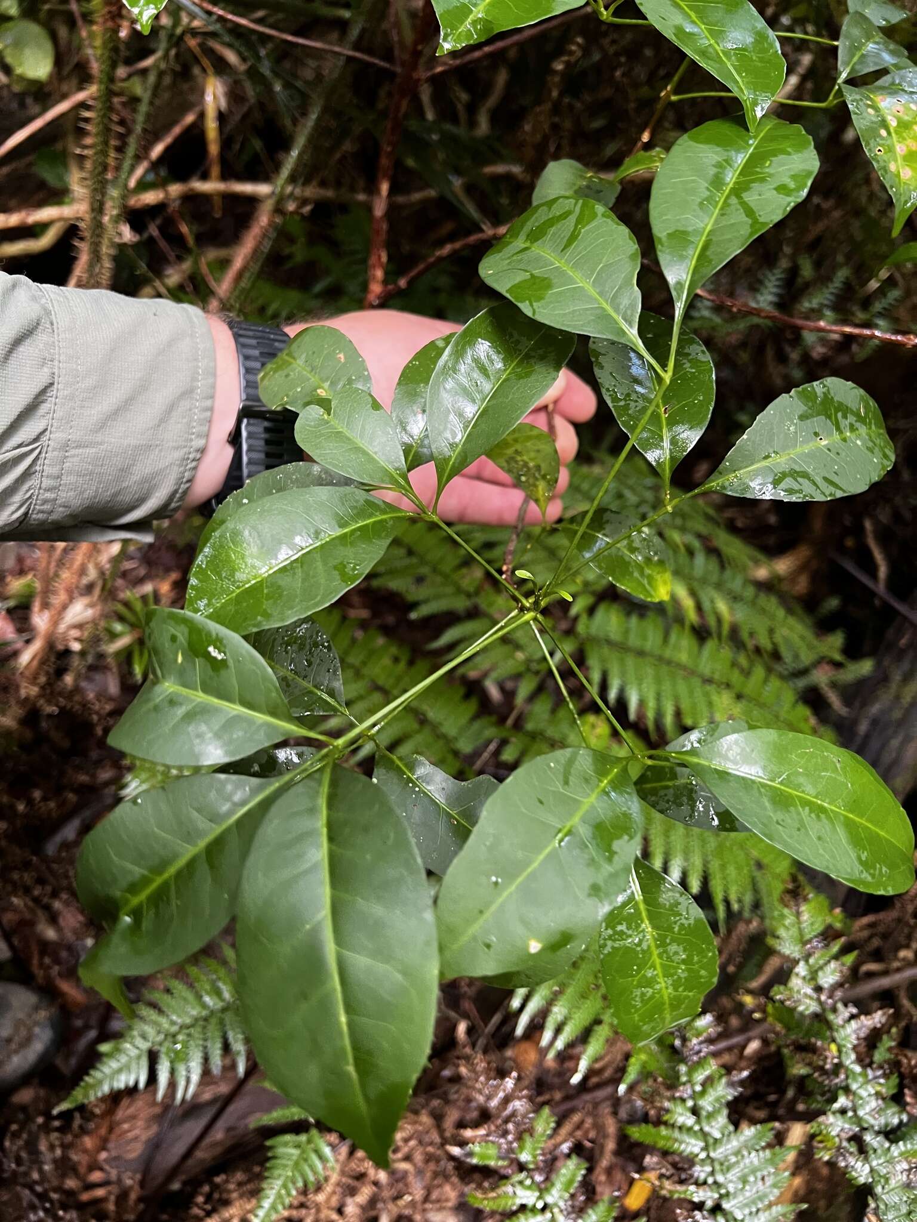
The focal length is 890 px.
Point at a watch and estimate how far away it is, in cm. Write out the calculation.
Position in the image: (255, 419)
Endpoints: (211, 515), (264, 326)
Size in pixels = √((264 - 211)² + (515 - 326)²) = 196 px
True size ≈ 7.9 cm
Depth = focal length × true size / size in pixels = 890 × 7.9 / 196 = 35.9 cm
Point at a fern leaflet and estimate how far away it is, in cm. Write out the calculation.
Position in the image: (174, 1036)
Endpoints: (57, 1110), (235, 987)
Size in pixels = √((235 - 57)² + (1110 - 987)²) = 216 px
True size ≈ 10.4 cm
Depth = focal length × true size / size in pixels = 890 × 10.4 / 216 = 42.9 cm
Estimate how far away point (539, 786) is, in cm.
20.4
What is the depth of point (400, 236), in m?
0.566
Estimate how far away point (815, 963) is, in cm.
41.2
